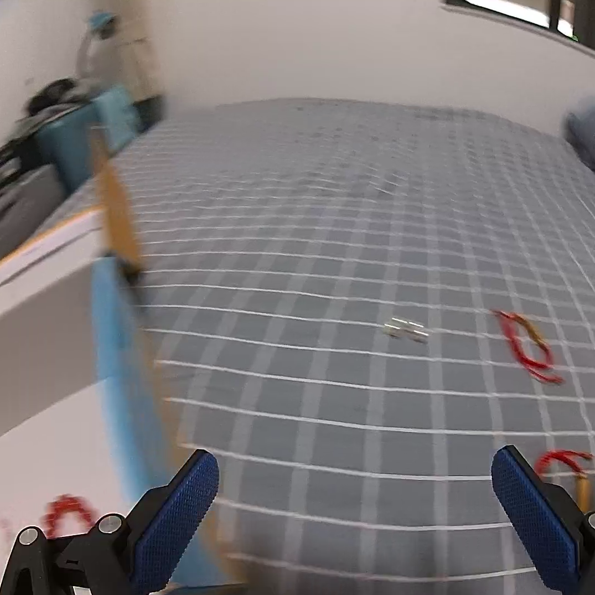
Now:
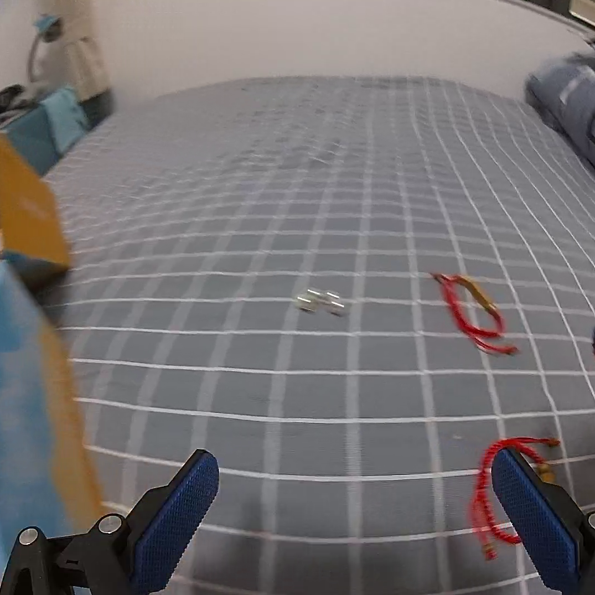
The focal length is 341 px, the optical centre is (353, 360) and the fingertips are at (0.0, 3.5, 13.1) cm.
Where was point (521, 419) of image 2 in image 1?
[566, 436]
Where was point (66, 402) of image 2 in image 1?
[158, 401]
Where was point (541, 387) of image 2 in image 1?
[581, 412]
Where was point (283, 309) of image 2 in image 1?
[371, 333]
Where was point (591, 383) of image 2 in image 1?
out of view
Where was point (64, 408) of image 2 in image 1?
[157, 407]
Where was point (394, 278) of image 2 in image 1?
[464, 312]
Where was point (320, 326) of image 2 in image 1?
[405, 350]
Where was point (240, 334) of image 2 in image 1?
[336, 352]
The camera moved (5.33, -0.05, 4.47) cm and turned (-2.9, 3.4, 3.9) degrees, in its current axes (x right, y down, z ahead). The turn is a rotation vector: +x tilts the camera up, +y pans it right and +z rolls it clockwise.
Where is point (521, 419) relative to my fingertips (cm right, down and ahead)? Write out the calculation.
Same point in image 1: (566, 436)
Lens distortion: too large to triangulate
Estimated depth ≈ 21.5 cm
Right of the camera ≈ 11.7 cm
Down from the camera ≈ 4.1 cm
Offset = (right, down, depth) − fingertips = (11.7, 4.1, 21.5) − (0.0, 3.5, 13.1) = (11.7, 0.6, 8.4) cm
Is that point where the fingertips would close? no
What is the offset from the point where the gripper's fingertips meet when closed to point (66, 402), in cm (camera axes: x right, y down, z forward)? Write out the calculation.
Same point in image 1: (158, 401)
Lens distortion: too large to triangulate
Estimated depth ≈ 18.5 cm
Right of the camera ≈ -21.4 cm
Down from the camera ≈ 3.1 cm
Offset = (right, down, depth) − fingertips = (-21.4, 3.1, 18.5) − (0.0, 3.5, 13.1) = (-21.4, -0.4, 5.4) cm
Is that point where the fingertips would close? no
